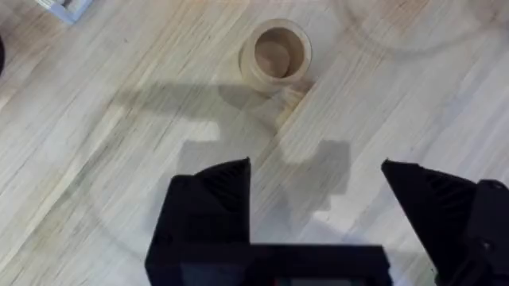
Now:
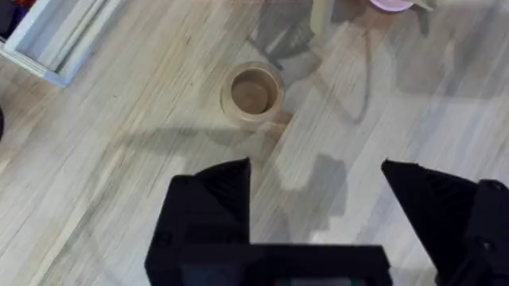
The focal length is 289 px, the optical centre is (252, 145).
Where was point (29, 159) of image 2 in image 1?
[30, 98]
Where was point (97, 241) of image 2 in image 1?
[98, 191]
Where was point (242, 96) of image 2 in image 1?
[262, 57]
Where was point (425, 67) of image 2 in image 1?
[460, 48]
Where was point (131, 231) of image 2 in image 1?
[134, 185]
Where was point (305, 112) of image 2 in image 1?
[327, 82]
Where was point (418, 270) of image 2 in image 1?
[415, 254]
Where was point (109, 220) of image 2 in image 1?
[112, 171]
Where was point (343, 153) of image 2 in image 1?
[359, 130]
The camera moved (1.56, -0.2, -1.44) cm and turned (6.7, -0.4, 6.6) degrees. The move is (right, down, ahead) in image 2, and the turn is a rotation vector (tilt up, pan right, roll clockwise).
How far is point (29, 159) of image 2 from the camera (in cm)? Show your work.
Same point in image 1: (30, 98)
Lens distortion: small
Without the rotation = (30, 98) rotated by (-6.7, 0.4, -6.6) degrees = (33, 158)
Shift in x = 33 - 29 = 4 px, too small to triangulate
Depth ~ 30.1 cm
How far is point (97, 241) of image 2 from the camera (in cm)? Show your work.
Same point in image 1: (98, 191)
Lens distortion: small
Without the rotation = (98, 191) rotated by (-6.7, 0.4, -6.6) degrees = (104, 244)
Shift in x = 104 - 97 = 7 px, too small to triangulate
Depth ~ 30.6 cm
